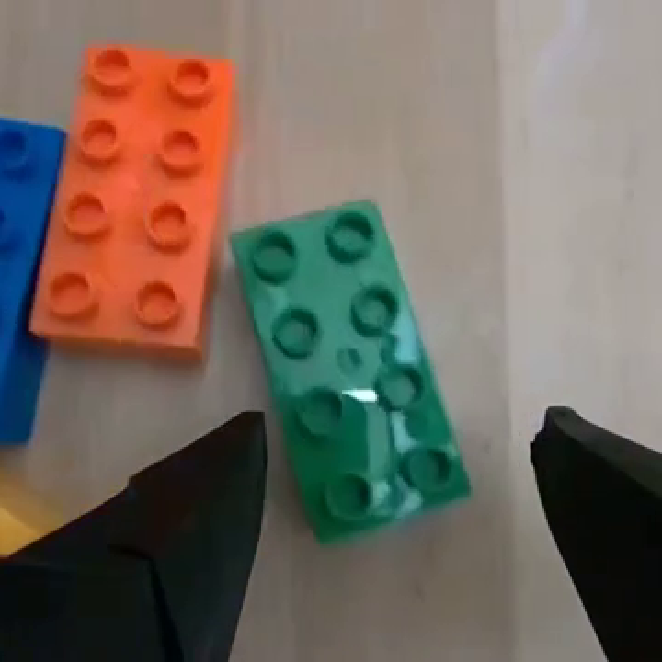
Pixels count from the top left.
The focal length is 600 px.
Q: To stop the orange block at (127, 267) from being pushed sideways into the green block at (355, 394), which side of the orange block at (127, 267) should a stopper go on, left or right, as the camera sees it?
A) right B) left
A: A
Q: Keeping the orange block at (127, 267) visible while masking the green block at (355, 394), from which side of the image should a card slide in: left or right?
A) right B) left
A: A
